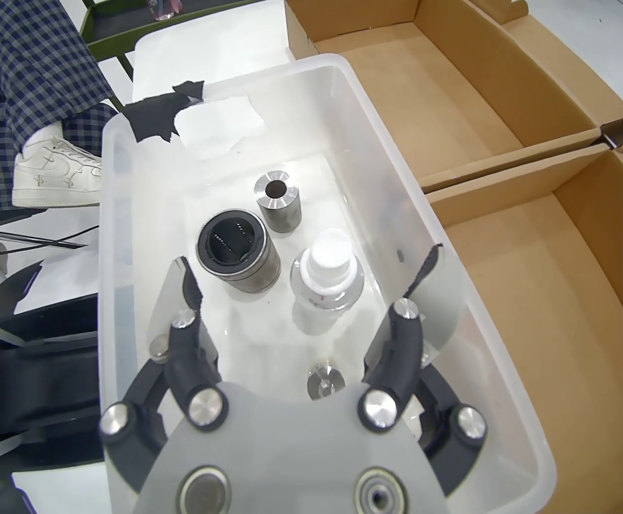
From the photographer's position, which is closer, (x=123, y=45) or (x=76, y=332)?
(x=76, y=332)

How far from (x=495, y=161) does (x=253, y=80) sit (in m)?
0.20

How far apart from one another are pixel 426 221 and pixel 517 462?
126 mm

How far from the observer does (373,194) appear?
0.18m

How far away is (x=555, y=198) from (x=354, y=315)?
252 millimetres

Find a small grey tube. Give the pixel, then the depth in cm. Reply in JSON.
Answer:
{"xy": [278, 201], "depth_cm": 19.1}

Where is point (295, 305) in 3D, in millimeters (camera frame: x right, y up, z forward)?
(-10, -53, 210)

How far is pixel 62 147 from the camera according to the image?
0.37 m

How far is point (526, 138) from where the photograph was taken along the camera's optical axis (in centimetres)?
24.5

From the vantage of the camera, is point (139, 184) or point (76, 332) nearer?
point (139, 184)

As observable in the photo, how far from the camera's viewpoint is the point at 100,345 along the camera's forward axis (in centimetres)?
11.7

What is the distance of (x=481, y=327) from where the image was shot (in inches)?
4.18

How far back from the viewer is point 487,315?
4.23 inches

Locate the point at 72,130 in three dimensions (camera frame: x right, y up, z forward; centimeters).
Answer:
(-45.2, 22.6, 41.4)

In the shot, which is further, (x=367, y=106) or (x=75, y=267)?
(x=75, y=267)

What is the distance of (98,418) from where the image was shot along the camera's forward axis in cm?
45.3

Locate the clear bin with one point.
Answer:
[371,116]

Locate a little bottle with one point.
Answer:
[326, 278]

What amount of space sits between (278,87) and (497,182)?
7.36 inches

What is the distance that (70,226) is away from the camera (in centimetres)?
56.0
